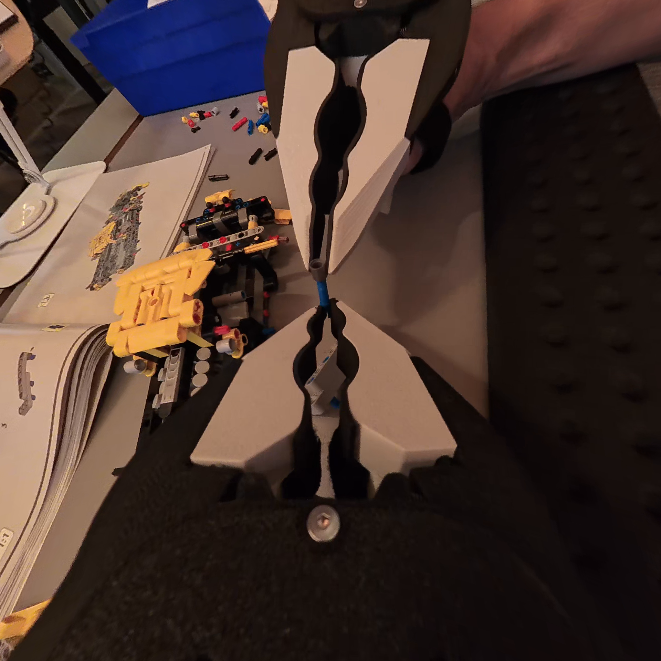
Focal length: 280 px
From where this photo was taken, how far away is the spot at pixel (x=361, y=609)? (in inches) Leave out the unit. 1.6
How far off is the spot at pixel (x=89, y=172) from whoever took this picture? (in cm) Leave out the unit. 41.1
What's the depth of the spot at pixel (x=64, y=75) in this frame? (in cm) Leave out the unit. 265.4
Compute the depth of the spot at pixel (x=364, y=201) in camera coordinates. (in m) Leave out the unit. 0.122
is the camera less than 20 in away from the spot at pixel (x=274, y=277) yes
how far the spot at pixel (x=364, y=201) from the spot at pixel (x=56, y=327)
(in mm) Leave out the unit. 261
